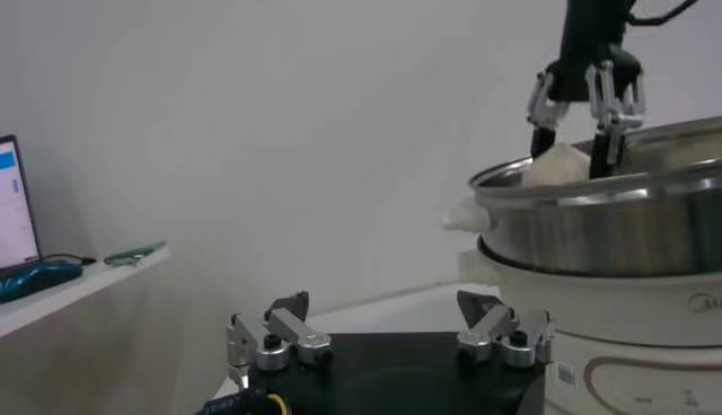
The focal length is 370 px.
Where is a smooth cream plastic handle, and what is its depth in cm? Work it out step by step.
Location: (467, 218)
Edges: (446, 212), (491, 217)
Apparent size = sqrt((491 - 446)^2 + (217 - 212)^2) = 45 px
Physical size ≈ 4.7 cm
Distance from the camera = focal length * physical size / apparent size = 370 * 4.7 / 45 = 38.6 cm
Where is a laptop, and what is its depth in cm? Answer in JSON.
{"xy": [18, 237], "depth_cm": 67.4}
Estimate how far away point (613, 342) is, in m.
0.285
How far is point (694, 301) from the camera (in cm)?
24.8
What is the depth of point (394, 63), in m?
0.651
